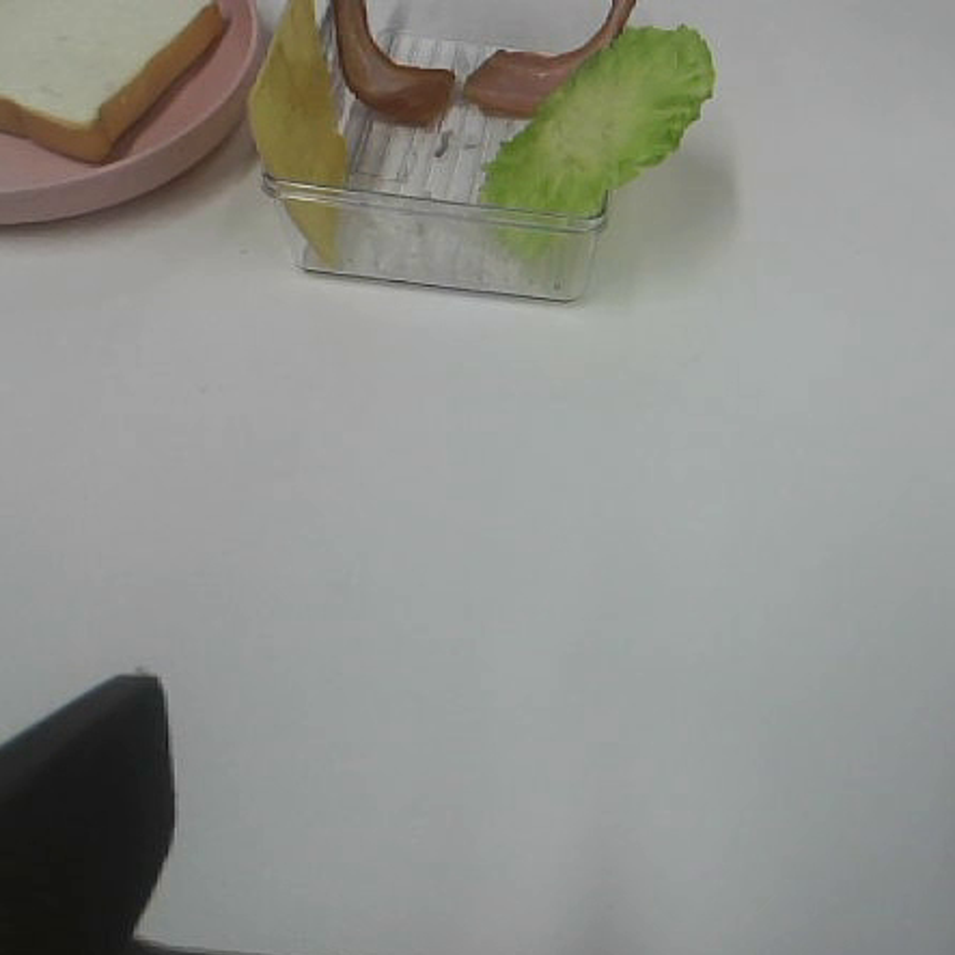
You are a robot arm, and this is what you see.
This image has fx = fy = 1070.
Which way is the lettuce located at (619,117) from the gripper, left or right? right
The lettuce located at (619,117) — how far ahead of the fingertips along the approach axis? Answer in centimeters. 34.7
